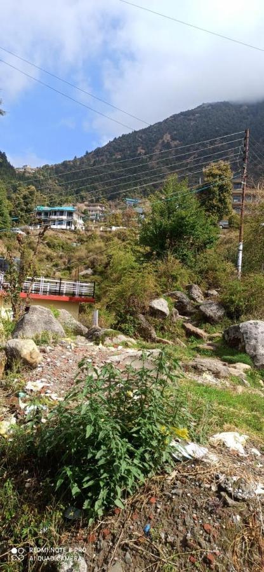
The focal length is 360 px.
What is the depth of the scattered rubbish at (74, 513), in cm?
255.1
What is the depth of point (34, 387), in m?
4.457
